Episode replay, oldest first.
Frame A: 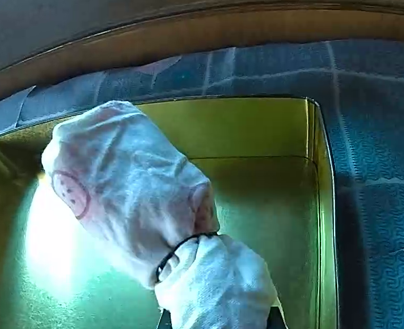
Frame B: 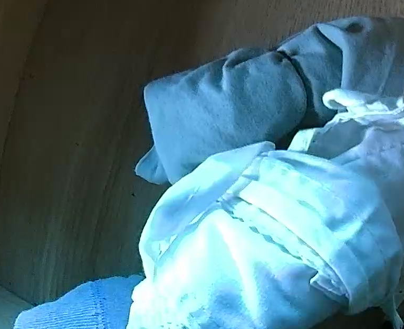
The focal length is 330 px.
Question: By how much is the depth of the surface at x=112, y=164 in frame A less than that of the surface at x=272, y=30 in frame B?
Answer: 7.3 cm.

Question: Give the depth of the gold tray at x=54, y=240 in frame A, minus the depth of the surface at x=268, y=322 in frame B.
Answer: 14.2 cm.

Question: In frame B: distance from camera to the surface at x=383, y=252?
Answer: 7.4 cm.

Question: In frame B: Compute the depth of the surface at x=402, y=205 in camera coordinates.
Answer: 8.4 cm.

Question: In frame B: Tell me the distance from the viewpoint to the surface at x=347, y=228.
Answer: 7.6 cm.

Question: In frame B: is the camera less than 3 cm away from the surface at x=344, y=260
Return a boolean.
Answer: False

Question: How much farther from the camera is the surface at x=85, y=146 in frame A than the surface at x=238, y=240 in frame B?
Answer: 2.8 cm.

